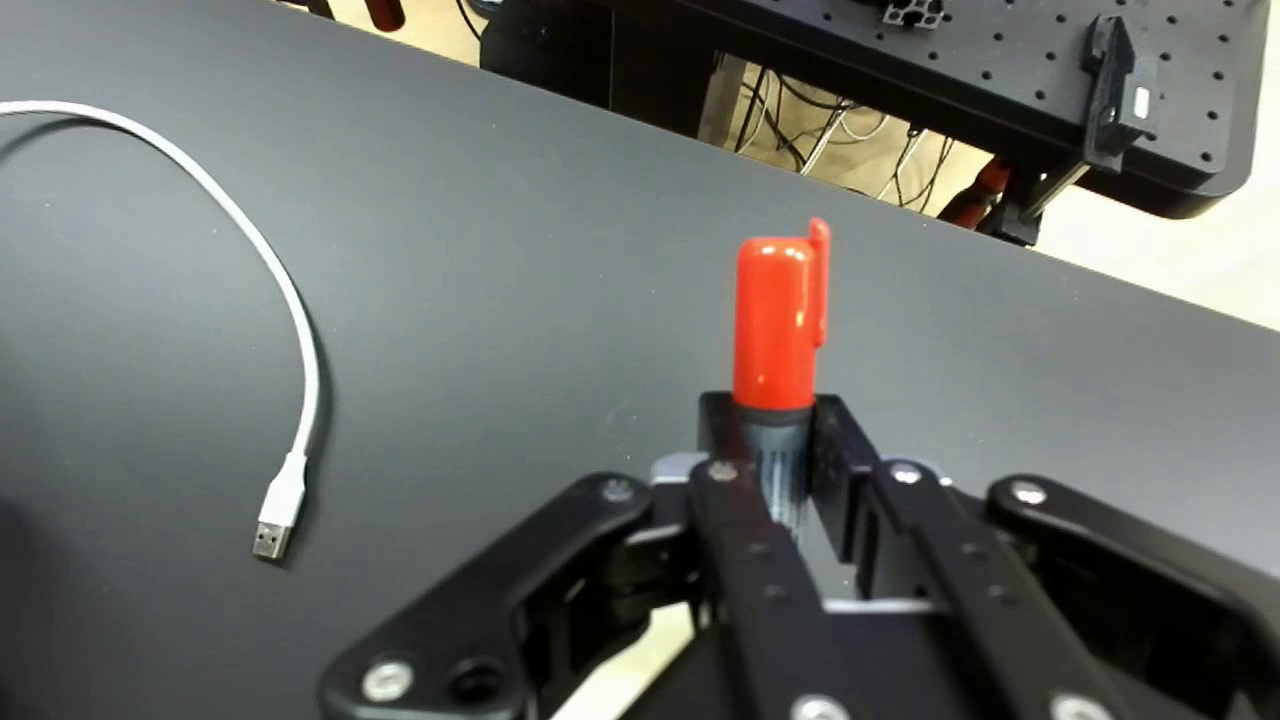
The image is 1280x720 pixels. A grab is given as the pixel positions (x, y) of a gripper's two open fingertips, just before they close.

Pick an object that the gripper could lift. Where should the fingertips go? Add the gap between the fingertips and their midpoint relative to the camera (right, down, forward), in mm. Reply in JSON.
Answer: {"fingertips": [[276, 420], [347, 418]], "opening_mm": 28, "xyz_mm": [-136, 23, 303]}

